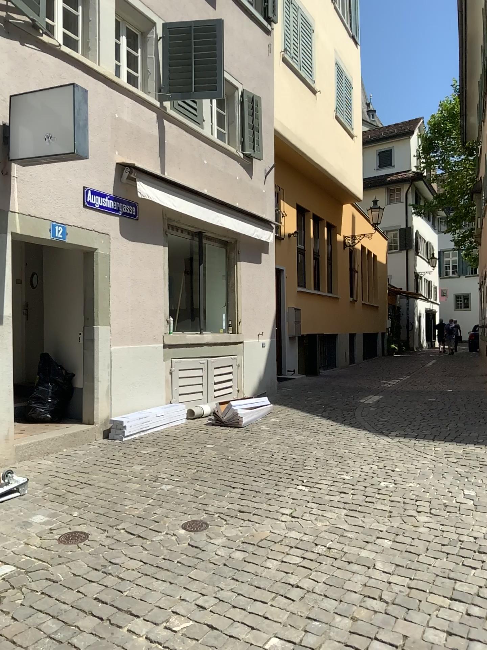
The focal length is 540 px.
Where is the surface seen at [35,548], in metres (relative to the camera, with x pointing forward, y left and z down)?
(3.17, 1.23, 1.32)

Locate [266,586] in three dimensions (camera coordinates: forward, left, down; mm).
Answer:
(2812, -113, 1367)

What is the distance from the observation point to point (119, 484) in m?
4.40

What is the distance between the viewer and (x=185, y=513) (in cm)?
379

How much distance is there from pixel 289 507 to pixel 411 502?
0.95 m

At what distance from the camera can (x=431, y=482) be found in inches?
179

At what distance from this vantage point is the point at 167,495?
4.15 m

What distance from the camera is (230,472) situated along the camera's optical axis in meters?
4.69

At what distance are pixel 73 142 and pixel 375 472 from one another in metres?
3.86

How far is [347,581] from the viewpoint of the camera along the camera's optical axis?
113 inches

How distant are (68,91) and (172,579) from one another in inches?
154

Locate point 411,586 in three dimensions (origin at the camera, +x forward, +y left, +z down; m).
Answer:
(2.84, -0.87, 1.38)

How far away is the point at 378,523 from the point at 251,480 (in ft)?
3.86

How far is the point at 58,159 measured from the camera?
15.1 feet

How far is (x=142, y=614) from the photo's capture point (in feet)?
8.28

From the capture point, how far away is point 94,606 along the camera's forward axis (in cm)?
257
